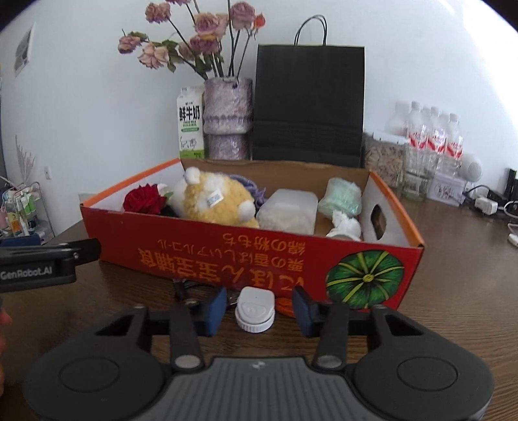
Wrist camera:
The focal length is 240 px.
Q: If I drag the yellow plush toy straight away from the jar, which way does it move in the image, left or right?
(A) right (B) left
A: B
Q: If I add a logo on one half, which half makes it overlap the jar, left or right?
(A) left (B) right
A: B
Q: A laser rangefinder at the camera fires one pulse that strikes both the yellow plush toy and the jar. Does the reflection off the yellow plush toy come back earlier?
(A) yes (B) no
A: A
